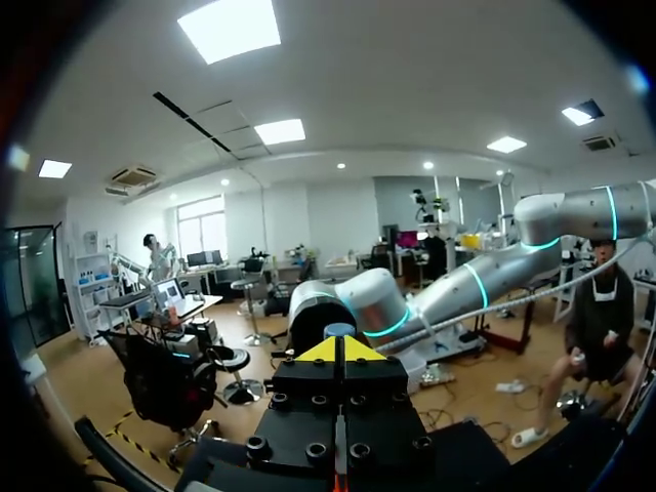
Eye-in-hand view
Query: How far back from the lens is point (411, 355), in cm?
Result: 145.0 cm
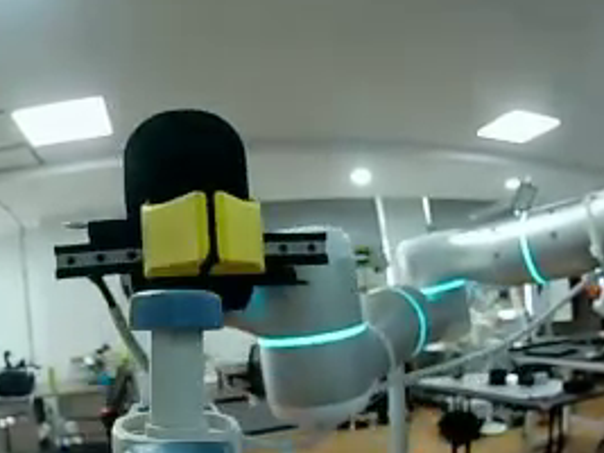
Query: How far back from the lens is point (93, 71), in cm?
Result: 245.2 cm
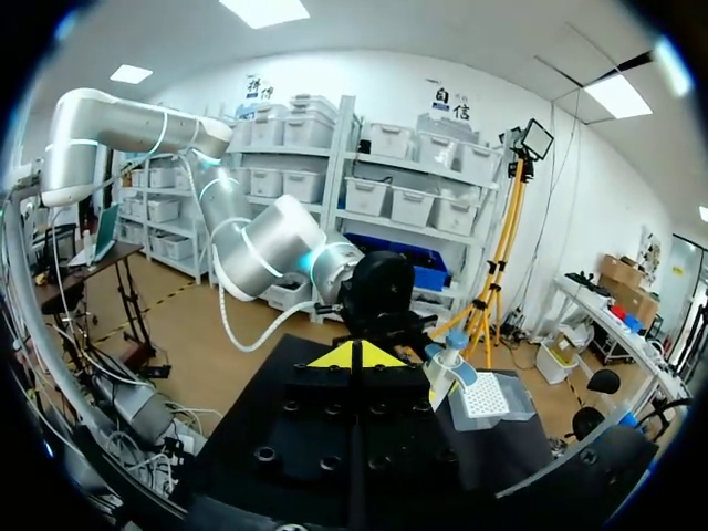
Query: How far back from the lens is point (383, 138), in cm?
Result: 141.3 cm
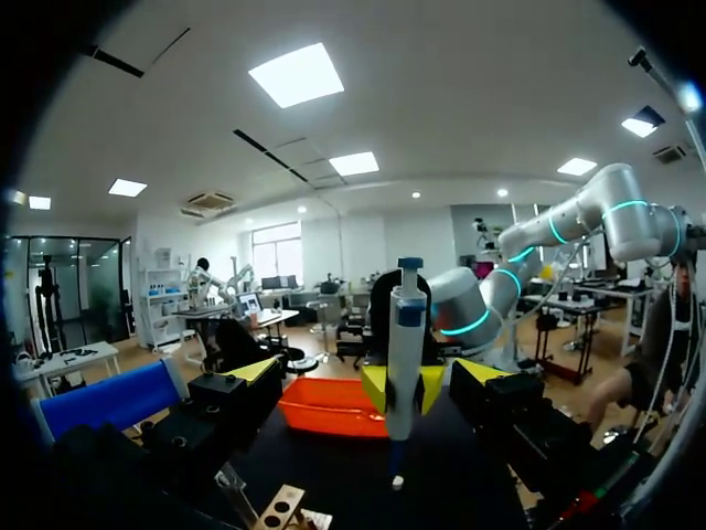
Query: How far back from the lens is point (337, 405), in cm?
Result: 59.2 cm
